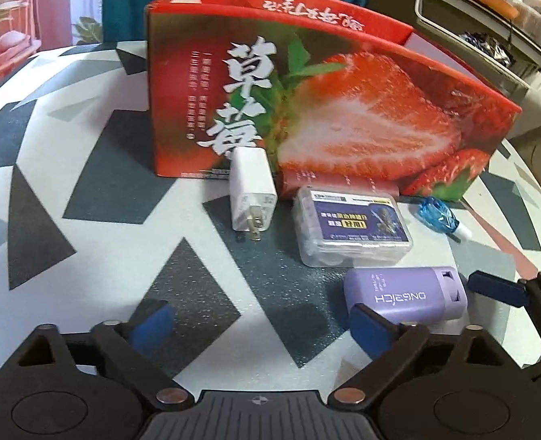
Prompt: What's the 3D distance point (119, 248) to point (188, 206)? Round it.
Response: ~6 centimeters

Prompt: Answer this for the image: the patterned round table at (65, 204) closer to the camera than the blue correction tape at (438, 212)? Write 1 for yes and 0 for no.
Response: 1

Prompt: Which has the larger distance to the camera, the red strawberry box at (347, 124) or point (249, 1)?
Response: point (249, 1)

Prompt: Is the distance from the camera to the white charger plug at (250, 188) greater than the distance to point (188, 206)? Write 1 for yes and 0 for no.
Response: 0

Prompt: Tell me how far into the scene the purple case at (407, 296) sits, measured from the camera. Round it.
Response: ~17 centimeters

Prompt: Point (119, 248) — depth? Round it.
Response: ~17 centimeters

